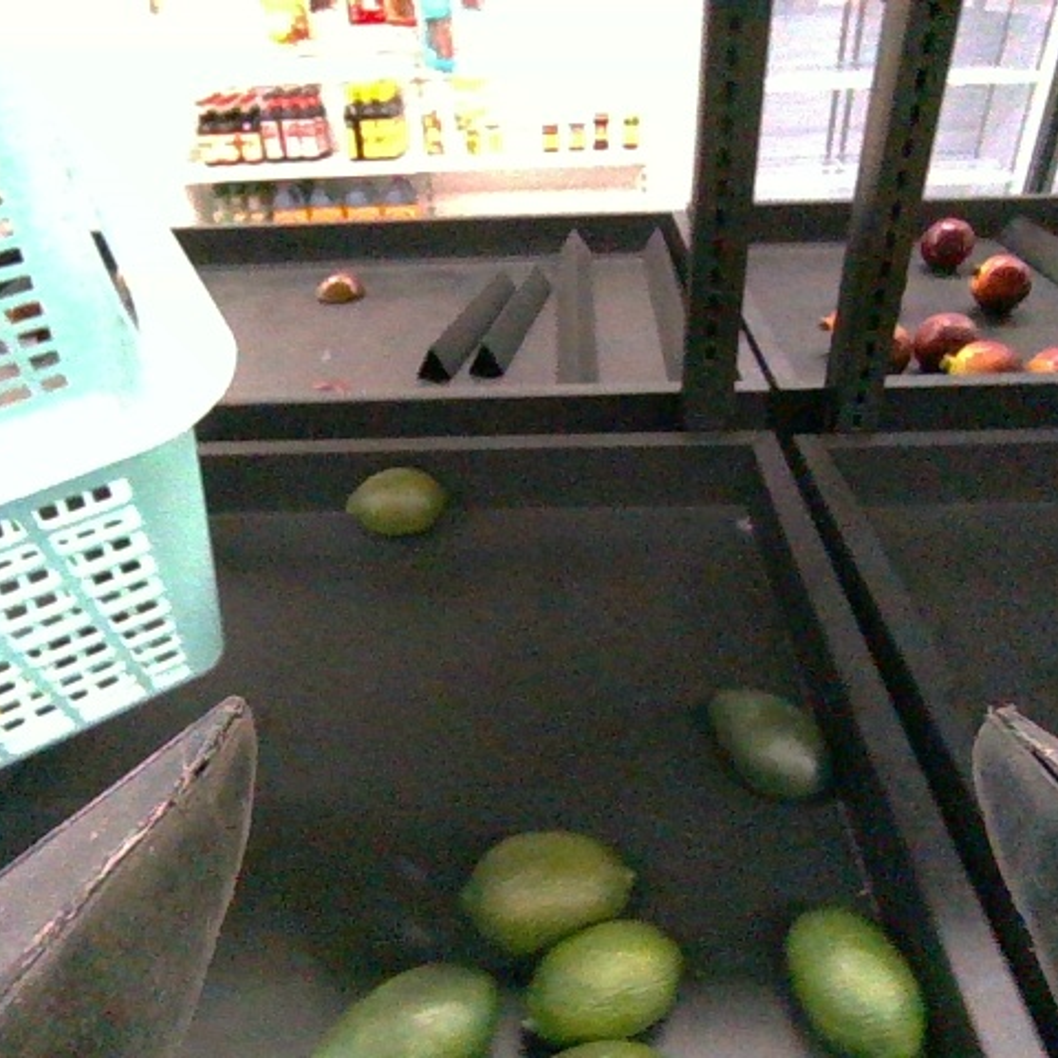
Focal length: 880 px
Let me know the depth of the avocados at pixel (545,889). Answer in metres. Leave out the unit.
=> 0.494
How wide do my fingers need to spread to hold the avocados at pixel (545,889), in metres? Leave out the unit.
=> 0.063
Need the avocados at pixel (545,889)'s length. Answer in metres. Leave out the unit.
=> 0.092
